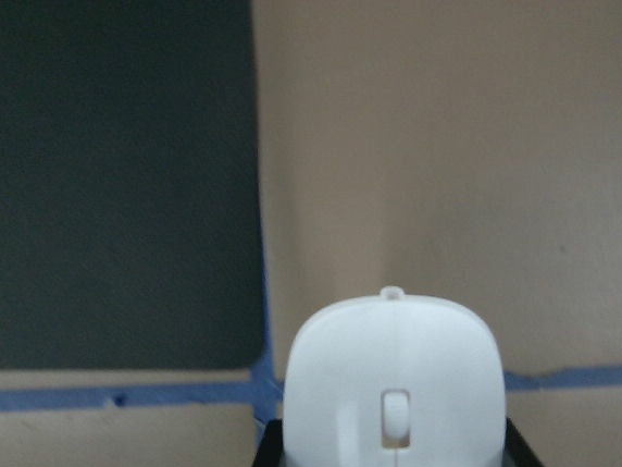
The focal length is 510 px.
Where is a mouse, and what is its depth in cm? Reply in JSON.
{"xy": [395, 402], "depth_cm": 13.2}
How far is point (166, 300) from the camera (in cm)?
19.2
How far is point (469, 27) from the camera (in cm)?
17.2
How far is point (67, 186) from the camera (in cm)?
17.7
